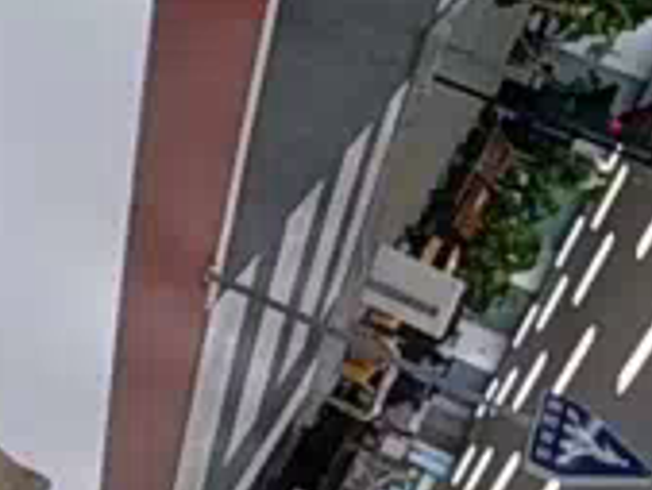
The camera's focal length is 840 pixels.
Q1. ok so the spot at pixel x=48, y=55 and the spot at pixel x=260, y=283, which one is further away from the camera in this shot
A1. The spot at pixel x=260, y=283.

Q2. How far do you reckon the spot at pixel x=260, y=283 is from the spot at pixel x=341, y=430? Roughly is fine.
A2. 5.3 m.

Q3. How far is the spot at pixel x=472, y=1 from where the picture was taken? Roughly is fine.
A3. 7.7 m.

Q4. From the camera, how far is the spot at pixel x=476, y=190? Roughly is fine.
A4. 12.6 m.

